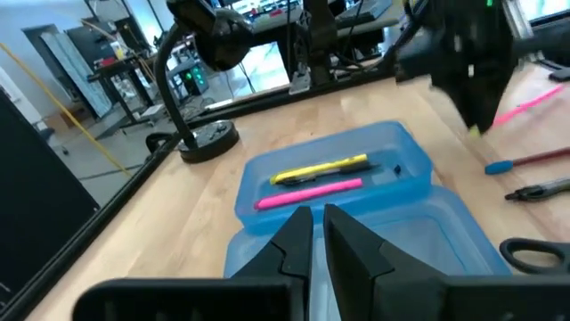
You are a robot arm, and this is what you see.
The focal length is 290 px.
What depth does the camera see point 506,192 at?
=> Its depth is about 11.0 inches.
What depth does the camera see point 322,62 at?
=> Its depth is about 25.8 inches.
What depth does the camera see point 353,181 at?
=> Its depth is about 13.9 inches.
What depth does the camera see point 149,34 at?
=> Its depth is about 165.8 inches.
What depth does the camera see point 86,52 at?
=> Its depth is about 150.0 inches.
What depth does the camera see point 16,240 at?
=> Its depth is about 70.4 inches.
